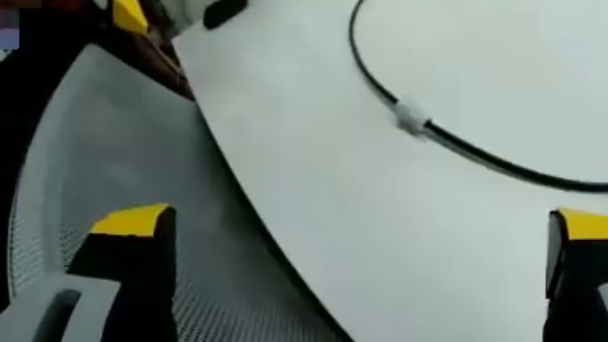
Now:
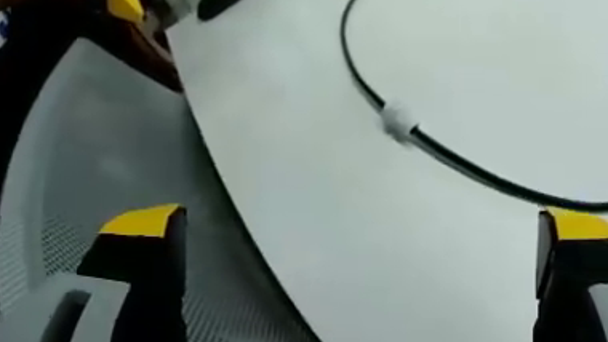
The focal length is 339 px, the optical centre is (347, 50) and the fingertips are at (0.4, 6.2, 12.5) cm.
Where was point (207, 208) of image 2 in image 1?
[224, 212]
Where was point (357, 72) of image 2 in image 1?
[368, 72]
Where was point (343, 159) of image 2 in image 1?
[358, 154]
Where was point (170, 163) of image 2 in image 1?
[185, 168]
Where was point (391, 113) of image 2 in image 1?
[403, 109]
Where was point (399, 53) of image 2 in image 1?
[407, 52]
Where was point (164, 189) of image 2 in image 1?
[179, 194]
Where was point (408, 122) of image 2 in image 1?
[421, 116]
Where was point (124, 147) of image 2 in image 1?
[138, 152]
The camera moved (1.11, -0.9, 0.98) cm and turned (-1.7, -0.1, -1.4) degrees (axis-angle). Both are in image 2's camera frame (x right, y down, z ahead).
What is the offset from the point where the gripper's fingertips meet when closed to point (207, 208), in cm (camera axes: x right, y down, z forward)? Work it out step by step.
Match in image 1: (224, 212)
Lens distortion: too large to triangulate
Depth ≈ 26.7 cm
Right of the camera ≈ -12.9 cm
Down from the camera ≈ 14.5 cm
From the fingertips = (right, down, depth) - fingertips = (-12.9, 14.5, 26.7) - (0.4, 6.2, 12.5) = (-13.3, 8.3, 14.2) cm
Between the fingers? no
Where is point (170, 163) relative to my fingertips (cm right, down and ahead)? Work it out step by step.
Match in image 1: (185, 168)
Lens distortion: too large to triangulate
Depth ≈ 30.1 cm
Right of the camera ≈ -18.3 cm
Down from the camera ≈ 11.7 cm
From the fingertips = (right, down, depth) - fingertips = (-18.3, 11.7, 30.1) - (0.4, 6.2, 12.5) = (-18.7, 5.5, 17.6) cm
Between the fingers? no
